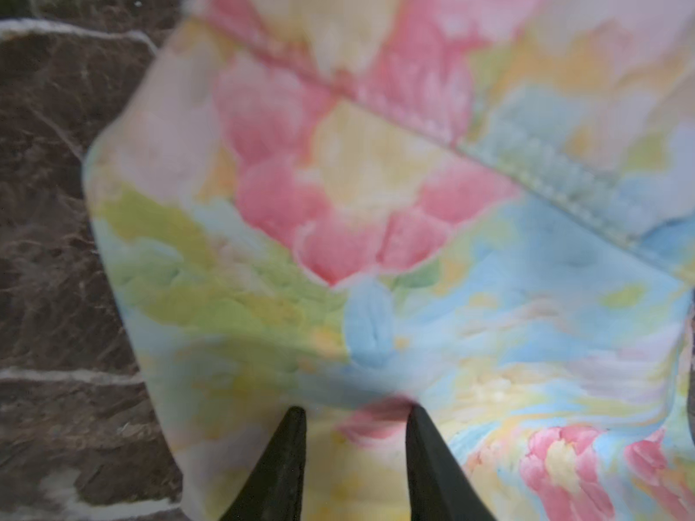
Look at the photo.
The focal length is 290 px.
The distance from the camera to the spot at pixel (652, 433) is 14.0cm.
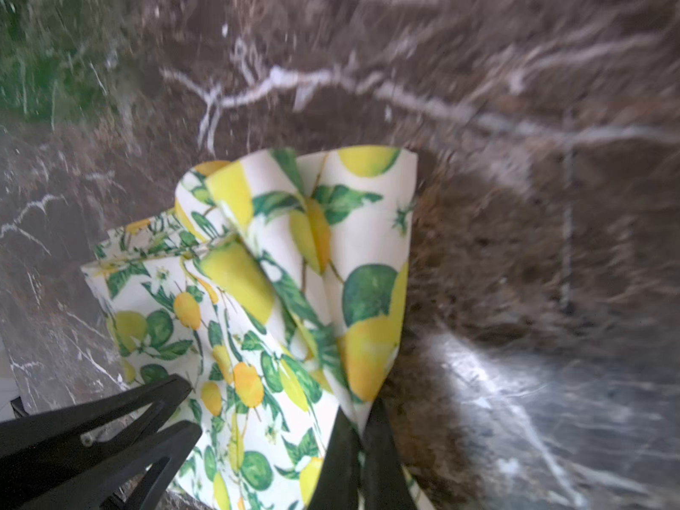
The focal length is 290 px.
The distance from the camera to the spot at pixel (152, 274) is 17.5cm.
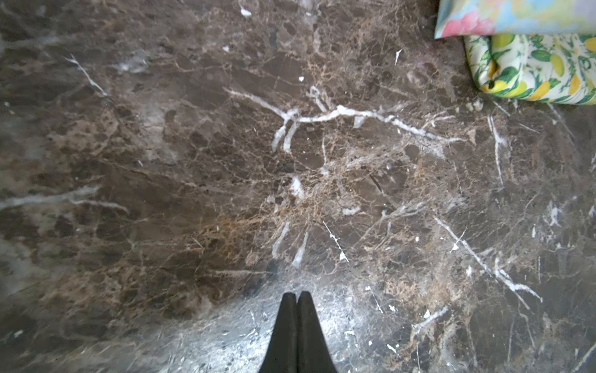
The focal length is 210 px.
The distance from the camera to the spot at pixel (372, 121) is 17.6cm.
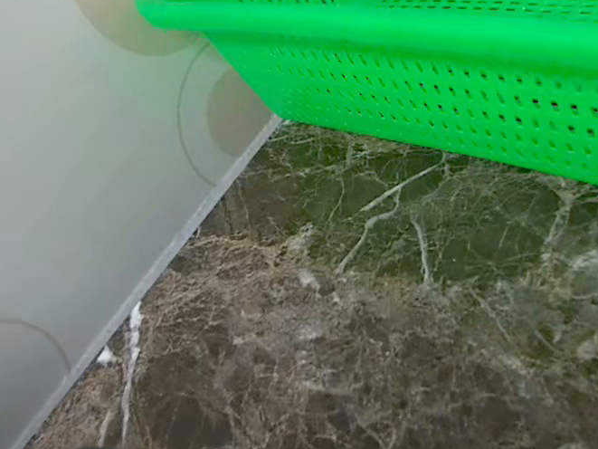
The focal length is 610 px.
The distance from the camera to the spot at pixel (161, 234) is 41.2cm.
